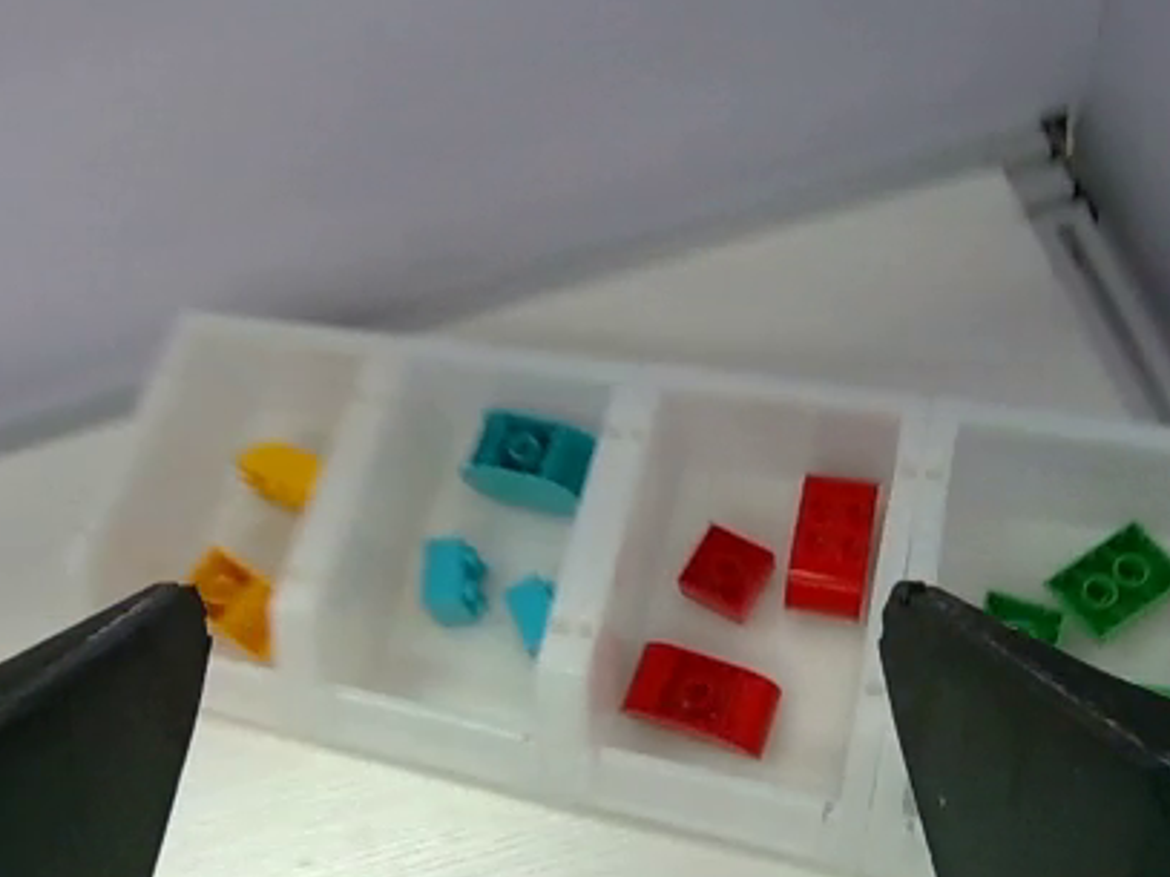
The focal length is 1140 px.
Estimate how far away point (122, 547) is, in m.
0.523
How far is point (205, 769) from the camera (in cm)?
52.6
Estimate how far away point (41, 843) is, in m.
0.103
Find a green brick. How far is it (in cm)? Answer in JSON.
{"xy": [1125, 576], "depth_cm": 45.8}
